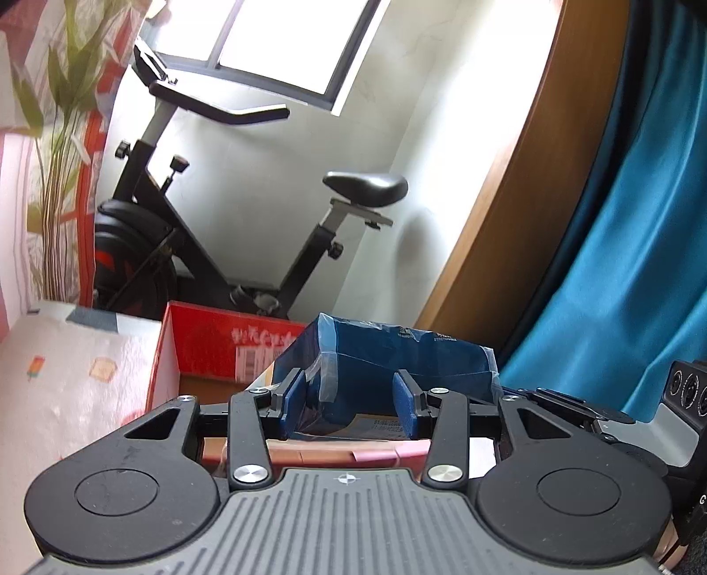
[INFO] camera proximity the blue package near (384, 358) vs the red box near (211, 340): the blue package
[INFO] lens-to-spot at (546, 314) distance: 0.595 m
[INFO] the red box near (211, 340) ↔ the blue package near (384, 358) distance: 0.338 m
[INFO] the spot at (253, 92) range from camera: 0.918 m
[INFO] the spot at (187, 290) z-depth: 0.912 m
